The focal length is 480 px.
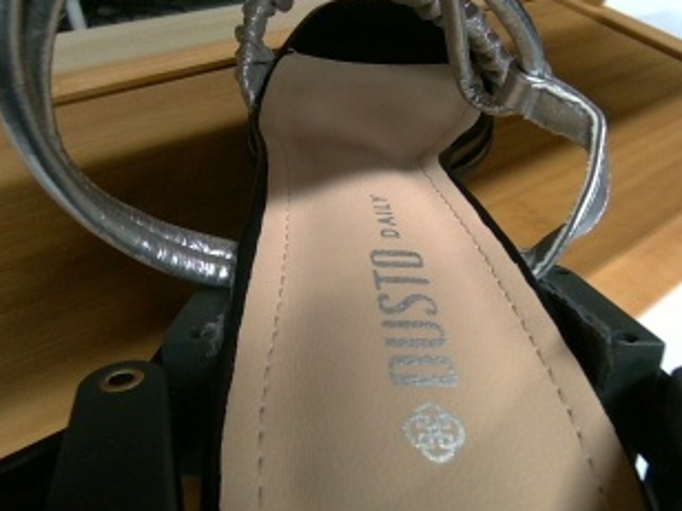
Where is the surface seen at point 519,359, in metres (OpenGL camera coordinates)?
(0.028, -0.016, -0.074)

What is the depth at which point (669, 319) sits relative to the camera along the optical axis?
0.166 metres

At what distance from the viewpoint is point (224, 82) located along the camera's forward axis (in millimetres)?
240

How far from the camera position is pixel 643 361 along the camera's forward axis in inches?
2.87

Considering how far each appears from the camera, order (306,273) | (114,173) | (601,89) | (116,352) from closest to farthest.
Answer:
(306,273), (116,352), (114,173), (601,89)

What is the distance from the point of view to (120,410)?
62mm

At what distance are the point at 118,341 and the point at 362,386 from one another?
10.0 cm

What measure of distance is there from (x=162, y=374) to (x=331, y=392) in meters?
0.025

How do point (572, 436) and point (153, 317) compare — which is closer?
point (572, 436)

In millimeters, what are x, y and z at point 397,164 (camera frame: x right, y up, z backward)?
(17, 27, -143)

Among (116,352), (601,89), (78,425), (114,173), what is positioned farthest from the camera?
(601,89)

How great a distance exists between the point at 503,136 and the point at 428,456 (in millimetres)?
198

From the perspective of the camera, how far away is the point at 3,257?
0.158 metres

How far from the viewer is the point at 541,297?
0.085m

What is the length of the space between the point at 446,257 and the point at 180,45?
0.788 feet

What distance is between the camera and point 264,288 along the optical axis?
8.4 cm

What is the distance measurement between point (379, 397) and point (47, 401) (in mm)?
105

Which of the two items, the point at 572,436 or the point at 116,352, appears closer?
the point at 572,436

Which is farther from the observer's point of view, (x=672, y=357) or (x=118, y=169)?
(x=118, y=169)

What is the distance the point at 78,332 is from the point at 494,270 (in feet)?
0.394

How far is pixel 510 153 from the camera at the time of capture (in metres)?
0.219

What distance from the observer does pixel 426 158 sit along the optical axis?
0.150 m

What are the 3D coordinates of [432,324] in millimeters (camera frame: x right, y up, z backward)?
(15, -11, -79)
